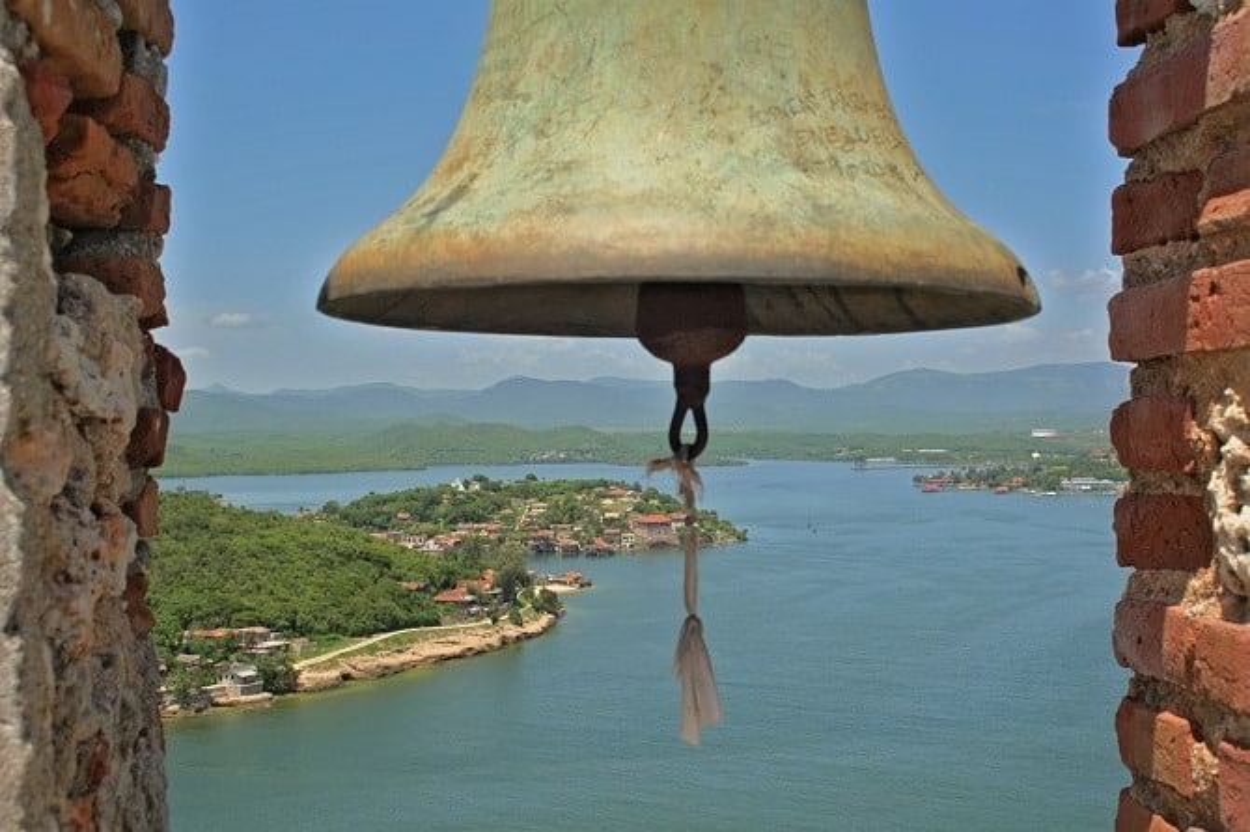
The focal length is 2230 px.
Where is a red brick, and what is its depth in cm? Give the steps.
Location: (1161, 97)
Endpoints: (1112, 142), (1209, 51)
Apparent size = sqrt((1209 - 1112)**2 + (142 - 51)**2) = 133 px
Physical size ~ 9.3 cm
Distance from the camera = focal length * physical size / apparent size = 2230 * 9.3 / 133 = 155.9 cm
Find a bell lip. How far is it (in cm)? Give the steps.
Location: (620, 306)
Endpoints: (318, 306), (1040, 306)
Apparent size = 1040 - 318 = 722 px
Physical size ~ 57.2 cm
Distance from the camera = focal length * physical size / apparent size = 2230 * 57.2 / 722 = 176.7 cm
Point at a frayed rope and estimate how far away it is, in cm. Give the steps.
Location: (693, 627)
Endpoints: (681, 456), (696, 743)
Apparent size = sqrt((696 - 681)**2 + (743 - 456)**2) = 287 px
Physical size ~ 20.3 cm
Distance from the camera = focal length * physical size / apparent size = 2230 * 20.3 / 287 = 157.7 cm
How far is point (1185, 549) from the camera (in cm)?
153.9
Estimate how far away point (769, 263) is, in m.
1.358
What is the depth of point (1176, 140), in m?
1.556
